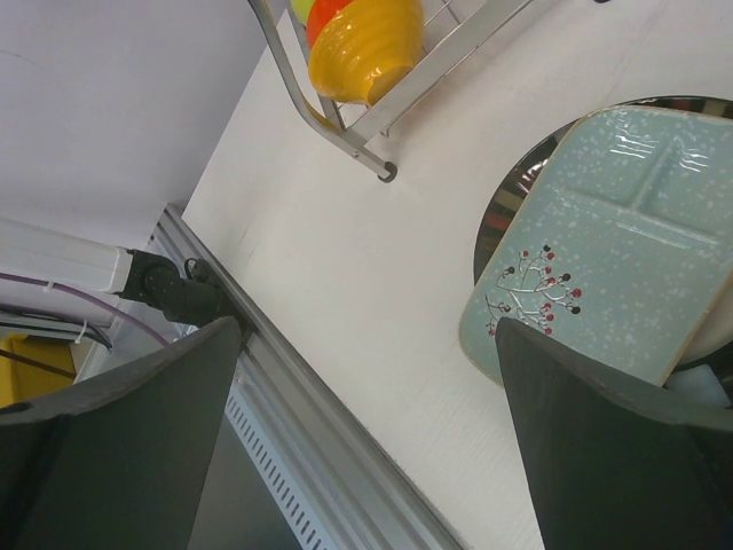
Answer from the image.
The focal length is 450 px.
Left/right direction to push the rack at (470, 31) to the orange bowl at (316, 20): left.
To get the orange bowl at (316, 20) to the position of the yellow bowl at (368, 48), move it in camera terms 4.9 cm right, 4.3 cm down and 3.0 cm back.
